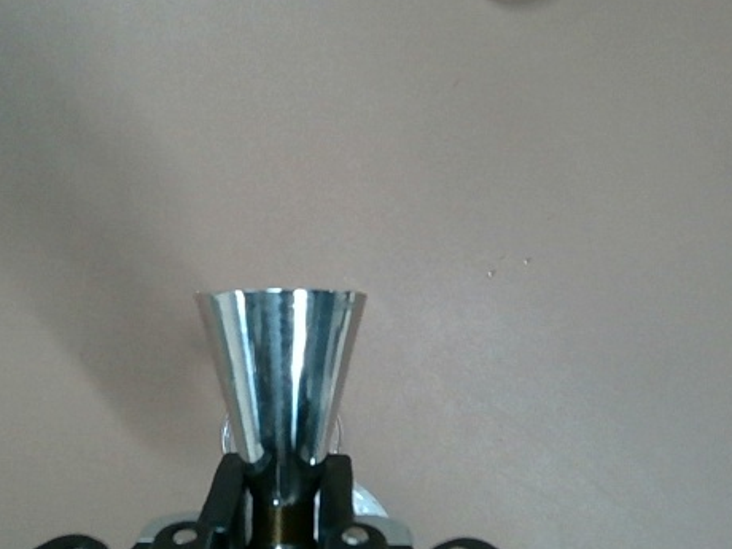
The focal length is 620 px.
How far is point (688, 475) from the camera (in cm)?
38.6
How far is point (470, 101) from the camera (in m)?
0.345
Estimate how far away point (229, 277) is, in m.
0.343
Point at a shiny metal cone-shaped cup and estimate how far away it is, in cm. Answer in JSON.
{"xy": [280, 342], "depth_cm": 13.0}
